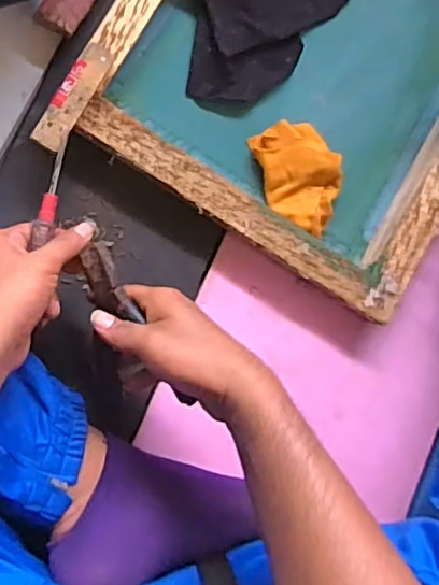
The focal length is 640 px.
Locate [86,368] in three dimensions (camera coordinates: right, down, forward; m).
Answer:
(-0.121, 0.063, 0.580)

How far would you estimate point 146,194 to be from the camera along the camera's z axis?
0.614 meters

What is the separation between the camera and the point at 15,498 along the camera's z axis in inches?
20.37

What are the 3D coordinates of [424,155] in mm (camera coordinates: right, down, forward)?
(199, -142, 664)

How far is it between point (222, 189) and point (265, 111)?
0.103 meters

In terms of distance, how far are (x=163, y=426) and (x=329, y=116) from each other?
343 millimetres

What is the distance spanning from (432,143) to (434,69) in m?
0.083

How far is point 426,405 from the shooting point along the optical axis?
69.7 centimetres

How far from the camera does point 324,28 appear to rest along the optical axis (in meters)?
0.633

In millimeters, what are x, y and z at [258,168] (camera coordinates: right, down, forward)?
(37, -126, 632)

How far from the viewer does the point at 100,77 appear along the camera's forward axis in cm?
53.6

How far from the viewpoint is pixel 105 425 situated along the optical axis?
0.579 metres

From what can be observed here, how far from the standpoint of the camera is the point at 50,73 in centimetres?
56.7

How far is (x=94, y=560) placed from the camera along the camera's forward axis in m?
0.543

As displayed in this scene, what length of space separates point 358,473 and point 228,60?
41.5 cm

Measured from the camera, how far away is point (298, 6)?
0.621 m
